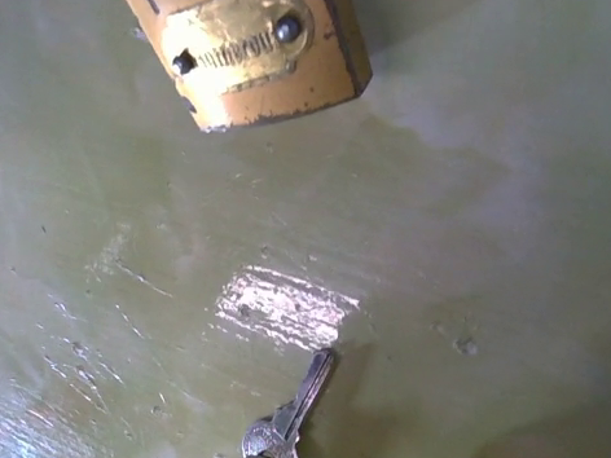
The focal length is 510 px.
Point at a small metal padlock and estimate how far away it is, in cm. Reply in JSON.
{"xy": [250, 56], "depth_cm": 6.8}
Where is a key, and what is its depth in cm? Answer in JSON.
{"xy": [271, 436], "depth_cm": 10.6}
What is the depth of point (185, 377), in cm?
11.3
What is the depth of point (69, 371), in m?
0.131
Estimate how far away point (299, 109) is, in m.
0.073
